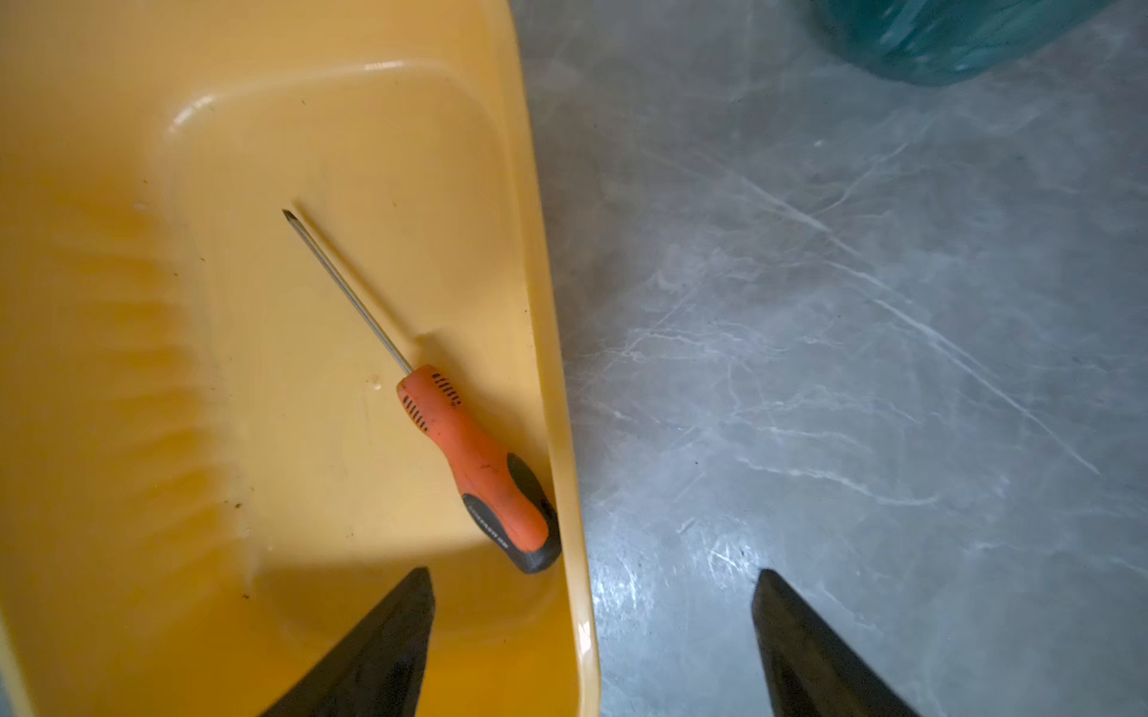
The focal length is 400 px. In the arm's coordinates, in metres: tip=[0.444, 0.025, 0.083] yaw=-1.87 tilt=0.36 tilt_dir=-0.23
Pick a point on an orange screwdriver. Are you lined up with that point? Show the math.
Orange screwdriver: pixel (504, 499)
Going straight down, the gripper lands at: (582, 574)
Error right in the picture ≈ -0.030 m
Error up in the picture ≈ -0.004 m
Picture right, in the arm's axes = (cos(yaw), sin(yaw)) = (cos(-1.87), sin(-1.87)) = (-0.295, -0.956)
Picture up, in the arm's axes = (-sin(yaw), cos(yaw)) = (0.956, -0.295)
Move = error right × picture right + error up × picture up = -0.030 × (-0.295, -0.956) + (-0.004) × (0.956, -0.295) = (0.005, 0.030) m
Target = tip + move = (0.444, 0.025) + (0.005, 0.030) = (0.449, 0.055) m
Length of the move = √(0.005² + 0.030²) = 0.030 m
Lined up (within 0.02 m)? 0.030 ≥ 0.02, so no
